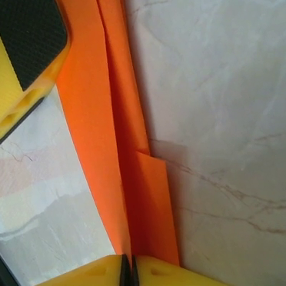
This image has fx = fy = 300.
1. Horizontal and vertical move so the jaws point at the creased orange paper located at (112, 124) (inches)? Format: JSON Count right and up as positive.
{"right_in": -0.2, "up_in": 1.7}
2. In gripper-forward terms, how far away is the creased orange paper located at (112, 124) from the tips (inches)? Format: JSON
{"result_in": 0.4}
